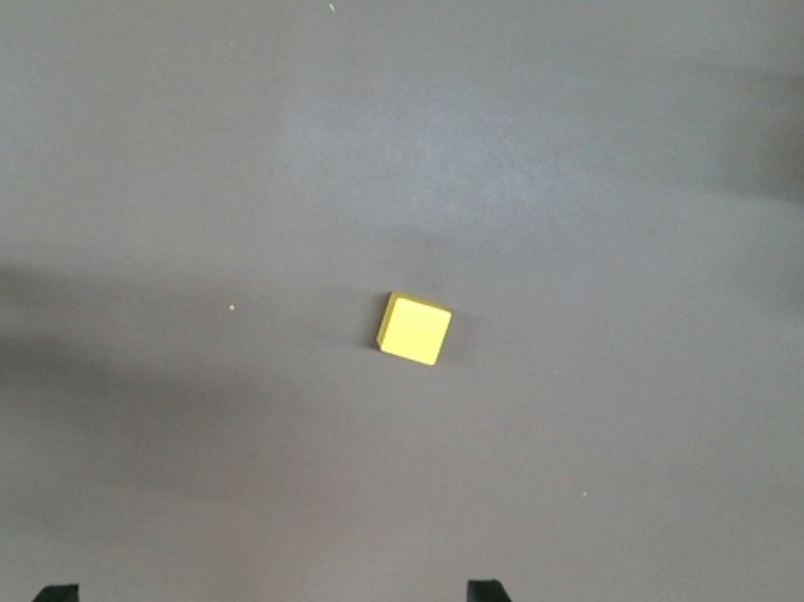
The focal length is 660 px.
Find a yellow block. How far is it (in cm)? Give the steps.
Pixel: (413, 326)
Edge pixels: (384, 320), (444, 338)
Size in pixels = sqrt((444 - 384)^2 + (338 - 320)^2) = 63 px
Actual size ≈ 5.4 cm
Depth = focal length * actual size / size in pixels = 660 * 5.4 / 63 = 56.6 cm
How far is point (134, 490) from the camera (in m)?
0.659
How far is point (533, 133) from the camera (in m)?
0.575
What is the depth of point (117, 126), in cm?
58.2
